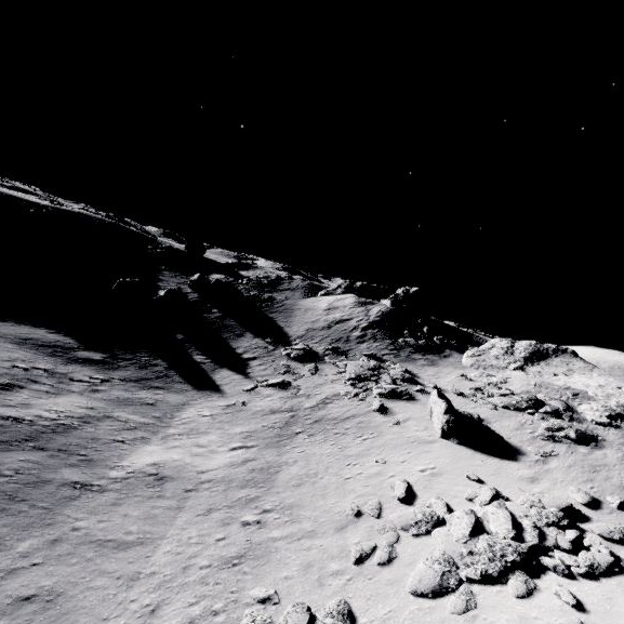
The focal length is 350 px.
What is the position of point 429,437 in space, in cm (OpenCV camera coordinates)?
(650, 693, 1860)

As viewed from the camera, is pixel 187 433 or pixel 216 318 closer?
pixel 187 433

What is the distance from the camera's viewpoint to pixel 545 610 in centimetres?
886

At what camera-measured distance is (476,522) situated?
11834 mm

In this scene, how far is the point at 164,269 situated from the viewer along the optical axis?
4776 centimetres

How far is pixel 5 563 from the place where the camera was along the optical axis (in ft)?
32.5

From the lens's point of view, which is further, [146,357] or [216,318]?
[216,318]

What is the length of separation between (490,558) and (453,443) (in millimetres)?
7596

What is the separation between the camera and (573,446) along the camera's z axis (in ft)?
54.1

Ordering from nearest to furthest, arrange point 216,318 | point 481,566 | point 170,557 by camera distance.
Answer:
1. point 481,566
2. point 170,557
3. point 216,318

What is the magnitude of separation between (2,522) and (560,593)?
16.7 m

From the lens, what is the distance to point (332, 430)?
803 inches

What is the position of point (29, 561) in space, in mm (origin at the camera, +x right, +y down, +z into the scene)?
(-8080, 7205, 10136)

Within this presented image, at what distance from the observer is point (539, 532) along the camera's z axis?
36.6ft

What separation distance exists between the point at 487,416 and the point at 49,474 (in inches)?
853

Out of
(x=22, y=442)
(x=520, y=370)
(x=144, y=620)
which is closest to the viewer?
(x=144, y=620)

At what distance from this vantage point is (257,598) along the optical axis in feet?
32.5

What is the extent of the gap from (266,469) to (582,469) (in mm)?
14189

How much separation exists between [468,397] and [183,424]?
60.0 ft

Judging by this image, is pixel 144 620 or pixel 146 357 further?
pixel 146 357

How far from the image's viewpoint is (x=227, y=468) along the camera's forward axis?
16.5 m

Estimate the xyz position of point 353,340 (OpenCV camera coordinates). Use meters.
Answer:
(4.08, 2.84, 33.62)

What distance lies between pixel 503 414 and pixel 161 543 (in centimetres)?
1869
